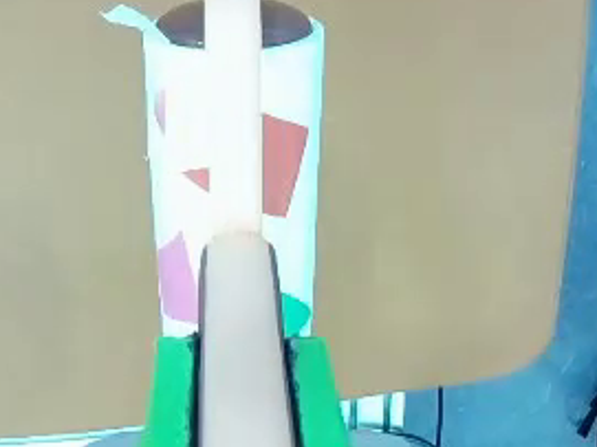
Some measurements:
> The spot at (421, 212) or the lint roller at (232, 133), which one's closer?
the lint roller at (232, 133)
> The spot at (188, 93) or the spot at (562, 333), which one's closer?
the spot at (188, 93)
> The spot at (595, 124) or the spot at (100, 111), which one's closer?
the spot at (100, 111)
